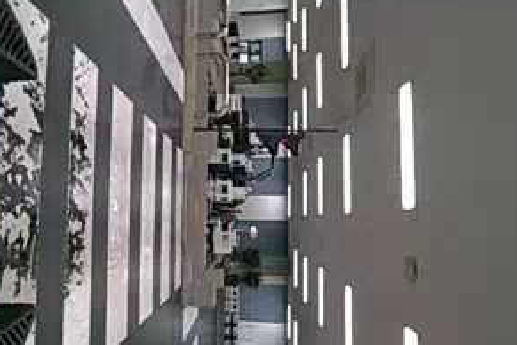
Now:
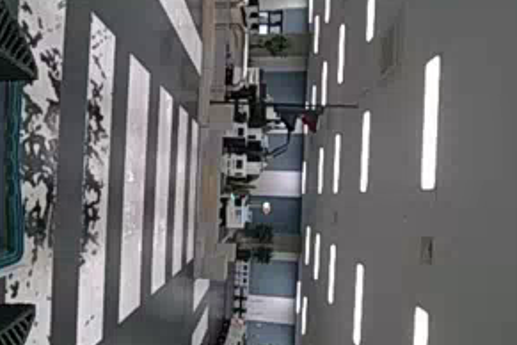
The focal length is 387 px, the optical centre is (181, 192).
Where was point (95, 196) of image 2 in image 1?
[79, 225]
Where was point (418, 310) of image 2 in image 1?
[407, 330]
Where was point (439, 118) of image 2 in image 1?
[415, 140]
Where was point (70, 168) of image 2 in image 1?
[53, 197]
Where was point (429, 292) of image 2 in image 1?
[417, 312]
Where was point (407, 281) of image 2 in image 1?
[395, 302]
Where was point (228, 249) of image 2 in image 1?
[216, 275]
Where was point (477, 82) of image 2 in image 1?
[447, 105]
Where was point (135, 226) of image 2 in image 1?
[121, 255]
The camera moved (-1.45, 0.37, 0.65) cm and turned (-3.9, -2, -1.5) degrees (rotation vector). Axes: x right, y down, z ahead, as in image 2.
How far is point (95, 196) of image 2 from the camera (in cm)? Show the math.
Same point in image 1: (79, 225)
Lens distortion: small
Without the rotation = (79, 225) rotated by (3.9, 2, 1.5) degrees = (93, 196)
Parallax in x = 93 - 95 = -2 px, too small to triangulate
Depth ≈ 264.7 cm
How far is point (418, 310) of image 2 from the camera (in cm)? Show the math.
Same point in image 1: (407, 330)
Lens distortion: small
Without the rotation = (407, 330) rotated by (3.9, 2, 1.5) degrees = (417, 309)
Parallax in x = 417 - 418 = -1 px, too small to triangulate
Depth ≈ 371.7 cm
